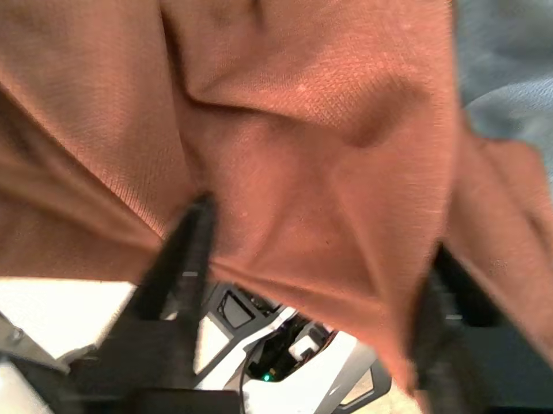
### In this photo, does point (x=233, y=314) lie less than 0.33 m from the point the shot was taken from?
no

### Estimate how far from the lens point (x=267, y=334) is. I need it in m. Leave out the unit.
0.679

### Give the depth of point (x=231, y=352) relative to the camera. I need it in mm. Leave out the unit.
689

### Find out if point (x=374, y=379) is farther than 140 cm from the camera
no

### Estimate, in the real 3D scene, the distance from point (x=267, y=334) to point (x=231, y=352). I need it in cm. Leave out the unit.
7.7

